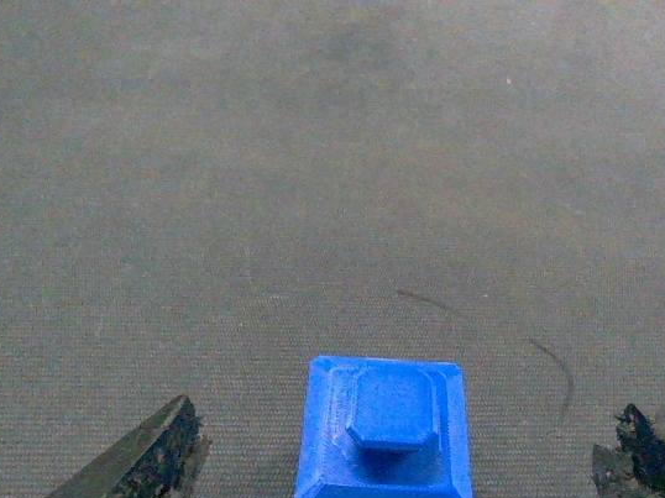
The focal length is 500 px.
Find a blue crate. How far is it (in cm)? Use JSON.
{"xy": [385, 497], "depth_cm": 11.8}
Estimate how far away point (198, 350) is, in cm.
23.2
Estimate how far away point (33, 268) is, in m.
0.257
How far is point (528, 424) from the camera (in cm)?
21.8
